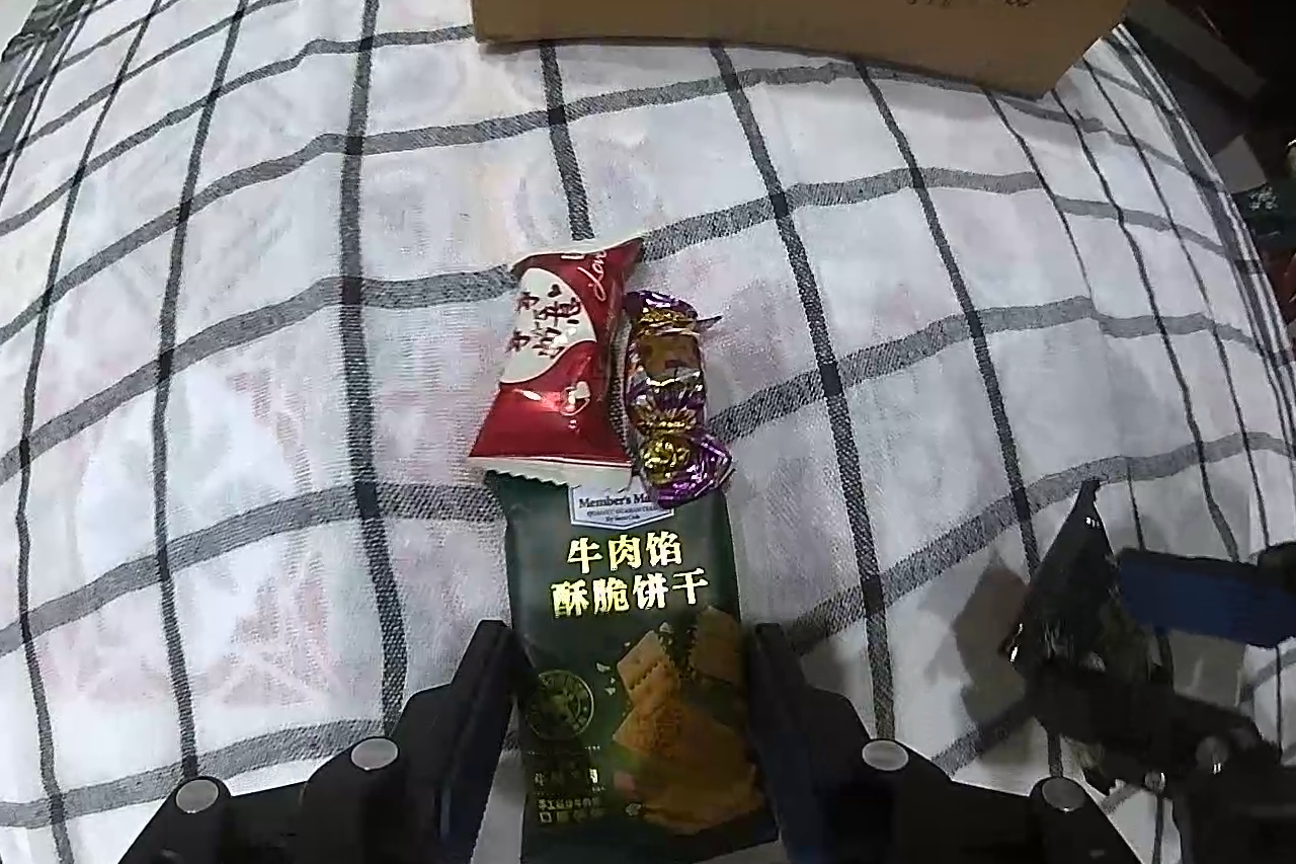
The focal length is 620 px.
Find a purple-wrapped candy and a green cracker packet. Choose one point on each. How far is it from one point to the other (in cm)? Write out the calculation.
Purple-wrapped candy: at (683, 462), depth ~ 12.5 cm
Green cracker packet: at (633, 713), depth ~ 11.2 cm
Gap in the image plane ~ 4.9 cm
Depth gap = 12.5 - 11.2 = 1.3 cm
Straight-line distance = sqrt(gap in the image plane**2 + depth gap**2) = sqrt(4.9**2 + 1.3**2) = 5.1 cm
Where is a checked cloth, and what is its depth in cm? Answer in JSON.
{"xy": [182, 517], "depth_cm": 12.6}
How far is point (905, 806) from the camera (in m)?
0.066
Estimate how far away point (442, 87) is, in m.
0.158
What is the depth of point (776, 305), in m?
0.154
